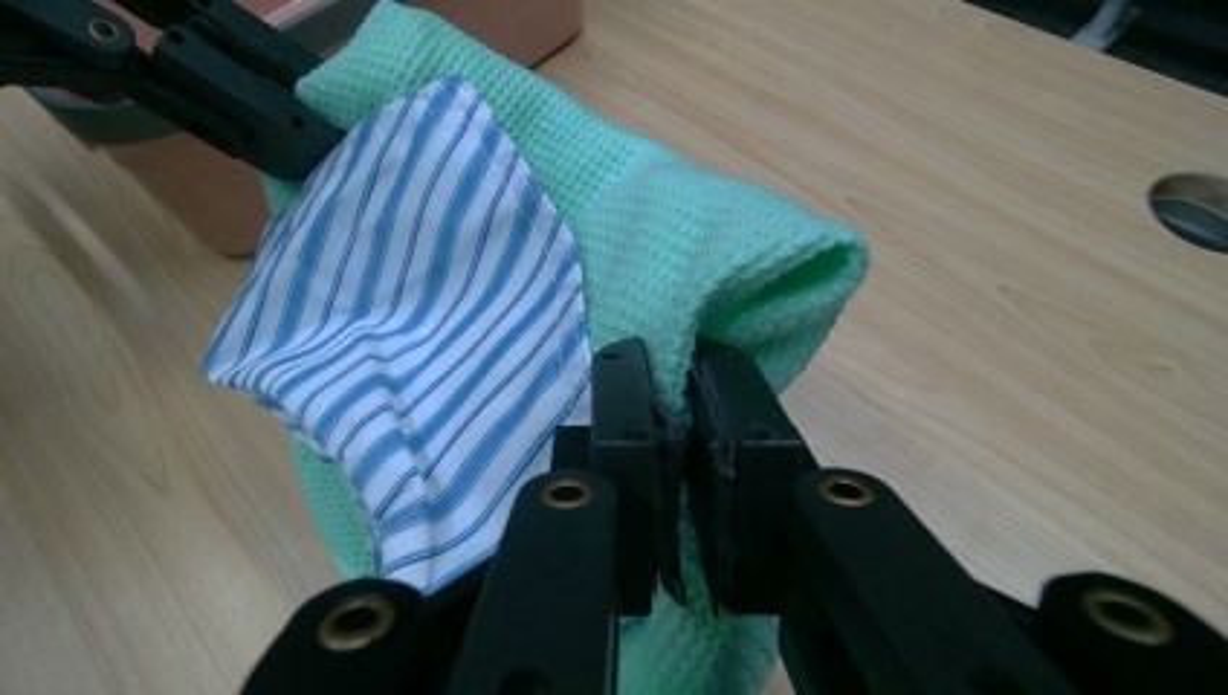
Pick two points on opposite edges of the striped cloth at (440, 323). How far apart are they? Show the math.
True size ≈ 7.0 cm
Edge pixels: (309, 441), (560, 217)
Size in the image = √((560 - 309)² + (441 - 217)²) = 336 px
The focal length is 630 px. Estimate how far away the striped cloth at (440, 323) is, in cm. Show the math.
Distance = focal length × true size / size in the image = 630 × 7.0 / 336 = 13.1 cm
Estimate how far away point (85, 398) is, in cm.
25.8
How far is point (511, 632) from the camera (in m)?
0.05
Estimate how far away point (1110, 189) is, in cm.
28.9
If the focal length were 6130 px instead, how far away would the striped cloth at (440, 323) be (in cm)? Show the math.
Distance = focal length × true size / size in the image = 6130 × 7.0 / 336 = 127.7 cm
